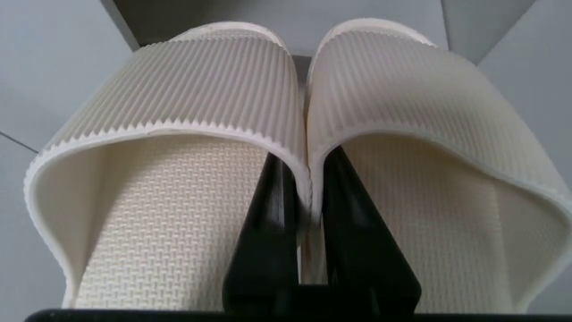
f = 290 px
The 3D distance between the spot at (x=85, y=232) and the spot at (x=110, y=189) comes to 1.9 centimeters.
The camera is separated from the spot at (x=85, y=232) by 11.3 centimeters.
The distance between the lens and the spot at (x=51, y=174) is 9.6 centimeters.
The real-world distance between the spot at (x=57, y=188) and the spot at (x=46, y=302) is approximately 61.4 centimeters.
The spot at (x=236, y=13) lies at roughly 30.6 centimeters from the camera.
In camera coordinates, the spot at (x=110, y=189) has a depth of 11.8 centimeters.
